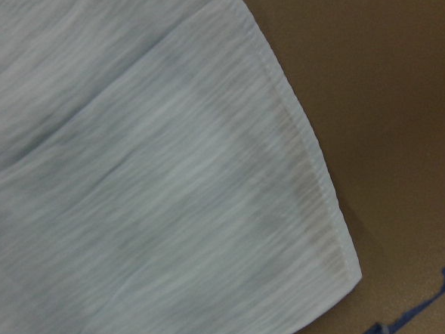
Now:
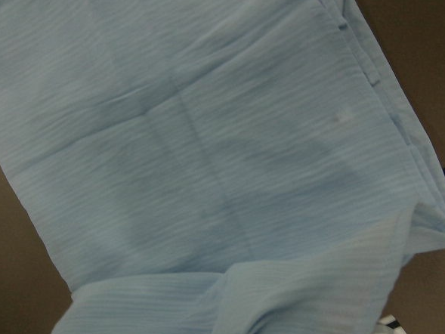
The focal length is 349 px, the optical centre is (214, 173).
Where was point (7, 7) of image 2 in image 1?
out of view
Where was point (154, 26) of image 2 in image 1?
out of view
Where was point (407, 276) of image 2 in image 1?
out of view
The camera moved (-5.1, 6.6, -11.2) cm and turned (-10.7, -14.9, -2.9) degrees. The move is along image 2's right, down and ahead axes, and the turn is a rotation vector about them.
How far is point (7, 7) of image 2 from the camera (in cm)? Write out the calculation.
Same point in image 1: out of view, so can't triangulate
Depth ~ 33.7 cm
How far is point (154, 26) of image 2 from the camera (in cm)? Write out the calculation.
Same point in image 1: out of view, so can't triangulate
Depth ~ 30.6 cm
